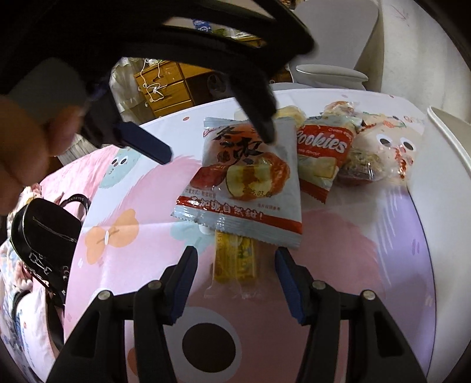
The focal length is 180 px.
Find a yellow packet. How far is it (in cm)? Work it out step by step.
Location: (235, 259)
Endpoints: (215, 256), (255, 258)
Span in the image = √((255 - 215)² + (258 - 256)²) = 40 px
True span ≈ 2.8 cm
Depth = focal length × true span / span in the image = 180 × 2.8 / 40 = 12.6 cm
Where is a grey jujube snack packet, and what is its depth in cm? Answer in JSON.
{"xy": [244, 179], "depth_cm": 12.2}
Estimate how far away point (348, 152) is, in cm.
11.9
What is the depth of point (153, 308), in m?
0.060
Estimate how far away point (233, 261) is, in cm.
11.5
